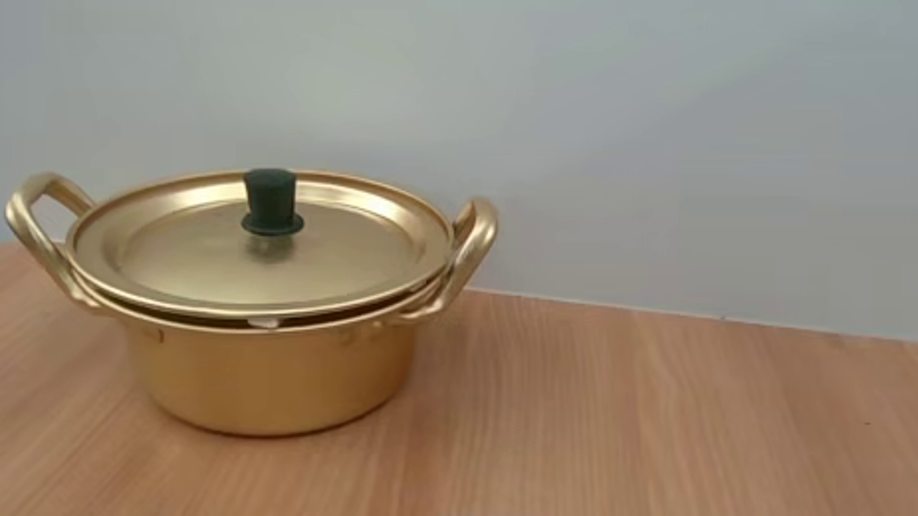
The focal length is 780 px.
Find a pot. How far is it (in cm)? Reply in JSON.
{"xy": [268, 294], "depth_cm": 31.7}
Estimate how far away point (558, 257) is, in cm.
49.0
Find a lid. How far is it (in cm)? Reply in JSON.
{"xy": [229, 245], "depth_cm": 35.2}
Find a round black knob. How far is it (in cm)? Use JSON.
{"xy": [268, 185], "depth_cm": 35.2}
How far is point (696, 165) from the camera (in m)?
0.457
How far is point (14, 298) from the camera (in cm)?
43.1
